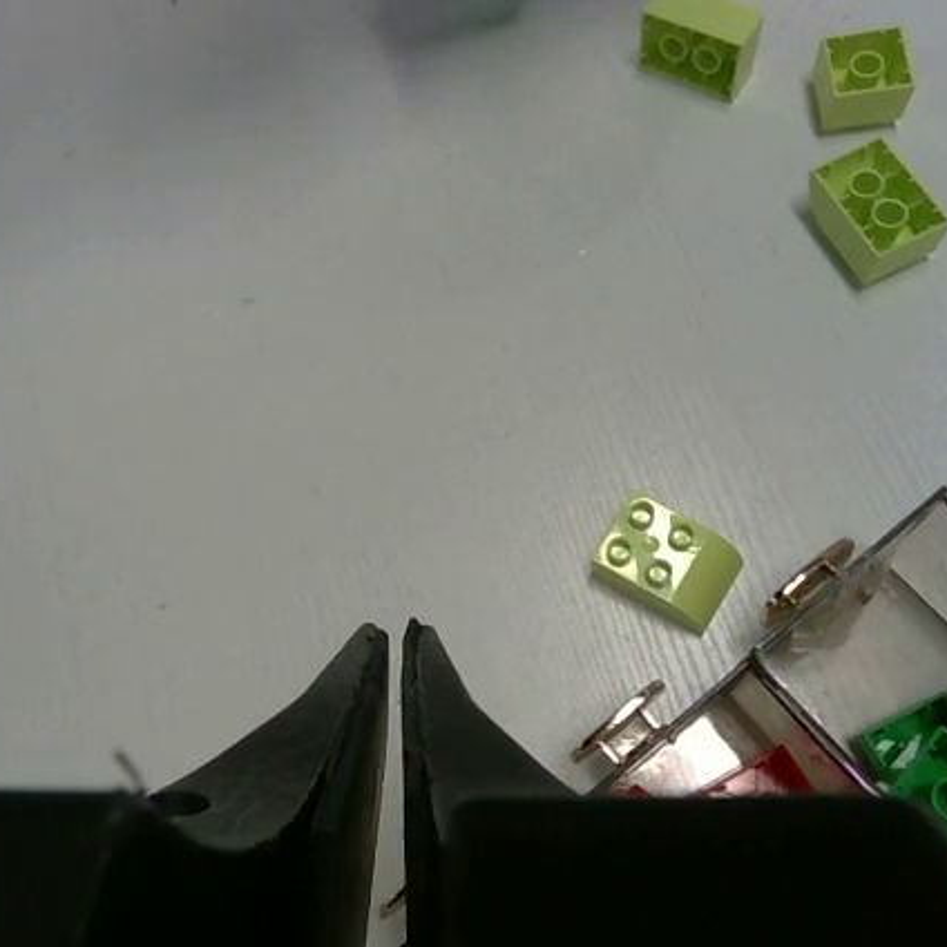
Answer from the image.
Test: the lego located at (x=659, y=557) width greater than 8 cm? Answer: No.
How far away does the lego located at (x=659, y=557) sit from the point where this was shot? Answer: Approximately 31.5 cm.
